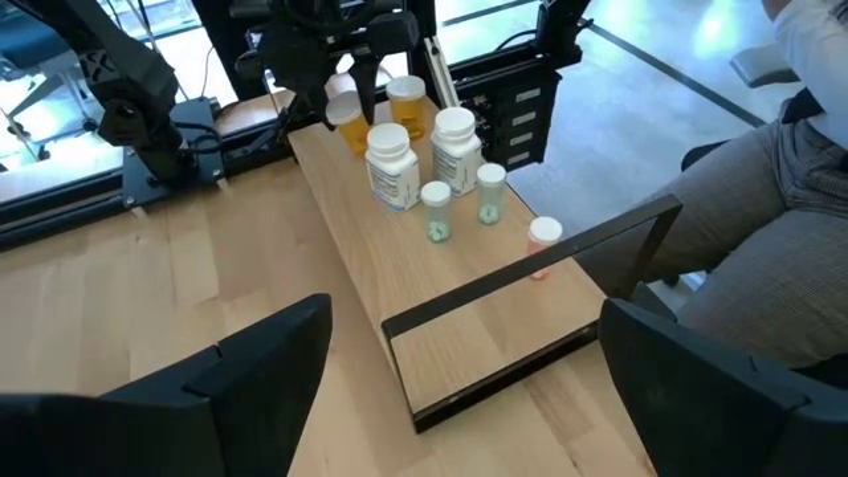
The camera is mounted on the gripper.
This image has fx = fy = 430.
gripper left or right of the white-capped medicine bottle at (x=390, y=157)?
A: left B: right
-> B
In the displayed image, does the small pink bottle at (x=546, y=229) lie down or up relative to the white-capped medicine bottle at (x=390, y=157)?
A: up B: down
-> B
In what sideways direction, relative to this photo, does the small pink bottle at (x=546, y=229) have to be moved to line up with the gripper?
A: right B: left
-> B
